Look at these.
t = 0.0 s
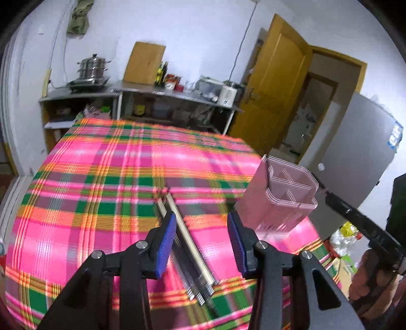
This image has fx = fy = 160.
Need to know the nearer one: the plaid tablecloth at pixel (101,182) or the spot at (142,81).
The plaid tablecloth at pixel (101,182)
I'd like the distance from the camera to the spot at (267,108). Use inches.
61.4 inches
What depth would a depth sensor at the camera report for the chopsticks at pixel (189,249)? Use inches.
9.4 inches
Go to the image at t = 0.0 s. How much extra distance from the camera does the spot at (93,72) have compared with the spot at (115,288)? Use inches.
26.3 inches
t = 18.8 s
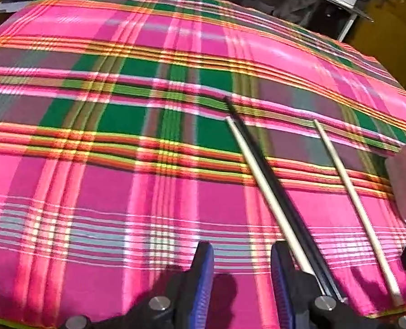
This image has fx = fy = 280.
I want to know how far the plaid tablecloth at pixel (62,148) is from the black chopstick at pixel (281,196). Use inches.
6.3 inches
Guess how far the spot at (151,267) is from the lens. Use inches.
5.7 inches
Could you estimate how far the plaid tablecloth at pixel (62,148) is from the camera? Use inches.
7.0 inches
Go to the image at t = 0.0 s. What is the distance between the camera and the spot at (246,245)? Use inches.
3.0 inches
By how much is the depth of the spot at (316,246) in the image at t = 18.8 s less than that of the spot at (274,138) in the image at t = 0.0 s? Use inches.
69.4 inches
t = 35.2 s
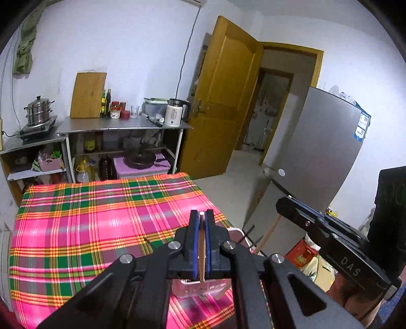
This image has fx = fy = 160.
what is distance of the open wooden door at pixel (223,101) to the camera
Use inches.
61.4 inches
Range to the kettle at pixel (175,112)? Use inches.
48.6 inches
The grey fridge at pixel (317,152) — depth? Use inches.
31.3 inches
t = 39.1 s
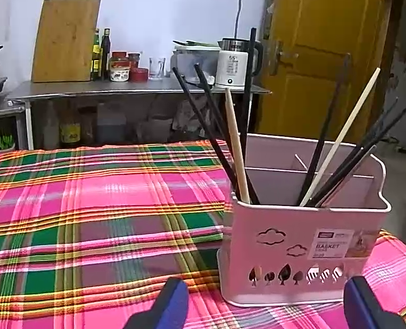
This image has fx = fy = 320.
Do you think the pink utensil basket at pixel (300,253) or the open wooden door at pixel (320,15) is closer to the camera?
The pink utensil basket
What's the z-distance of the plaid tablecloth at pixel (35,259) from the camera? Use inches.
12.5 inches
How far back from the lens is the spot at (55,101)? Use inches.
56.0 inches
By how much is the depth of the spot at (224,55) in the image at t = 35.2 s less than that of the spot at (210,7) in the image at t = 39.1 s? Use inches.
18.3 inches
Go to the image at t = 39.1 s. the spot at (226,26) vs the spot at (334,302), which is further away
The spot at (226,26)
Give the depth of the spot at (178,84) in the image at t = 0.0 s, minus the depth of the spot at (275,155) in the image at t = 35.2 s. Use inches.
-52.8 inches
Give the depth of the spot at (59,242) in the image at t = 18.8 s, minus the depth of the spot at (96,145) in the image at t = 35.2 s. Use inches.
-43.5 inches
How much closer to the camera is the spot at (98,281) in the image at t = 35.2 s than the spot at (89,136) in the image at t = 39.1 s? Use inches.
60.6 inches
